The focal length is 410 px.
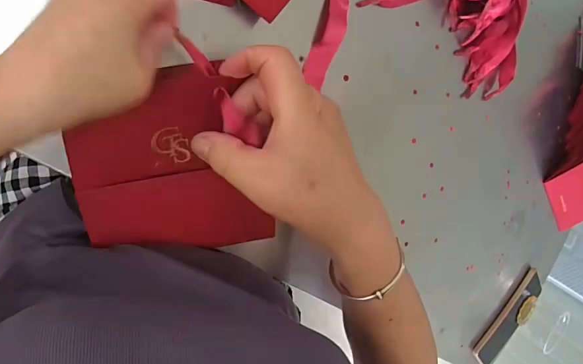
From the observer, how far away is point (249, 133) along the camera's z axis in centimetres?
25.6

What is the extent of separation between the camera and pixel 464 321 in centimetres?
50.3

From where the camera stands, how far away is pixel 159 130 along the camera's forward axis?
251 millimetres

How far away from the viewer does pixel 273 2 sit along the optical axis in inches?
10.16

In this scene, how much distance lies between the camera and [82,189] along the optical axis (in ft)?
0.805

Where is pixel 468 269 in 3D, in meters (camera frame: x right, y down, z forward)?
(0.230, 0.101, 0.469)

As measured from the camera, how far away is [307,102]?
0.225m

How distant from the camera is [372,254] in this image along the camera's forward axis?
25.0 centimetres

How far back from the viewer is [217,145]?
0.785ft

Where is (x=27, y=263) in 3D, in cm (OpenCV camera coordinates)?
(-19.3, 6.0, 24.9)

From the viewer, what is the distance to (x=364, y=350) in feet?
1.010
